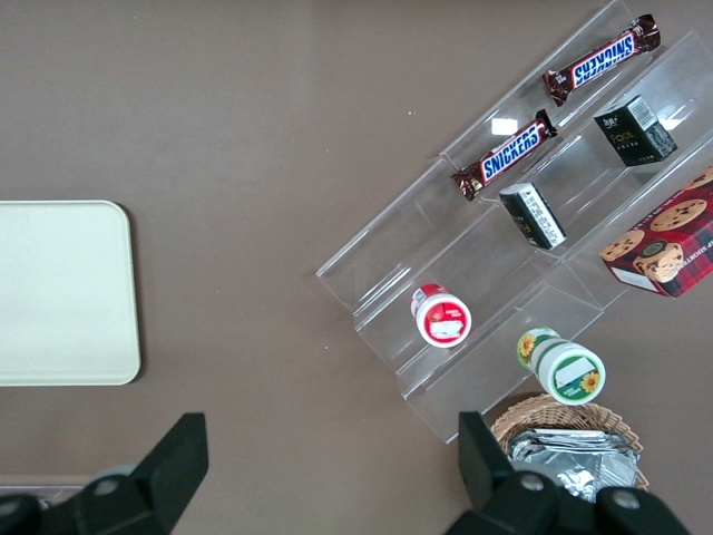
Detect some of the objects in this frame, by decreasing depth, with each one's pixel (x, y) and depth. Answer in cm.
- wicker basket: [540, 411], 62.3 cm
- clear plastic organizer: [509, 287], 61.0 cm
- clear plastic organizer: [429, 215], 60.1 cm
- chocolate bar: [471, 178], 52.0 cm
- chocolate bar: [529, 211], 43.2 cm
- red and white jar: [442, 319], 41.0 cm

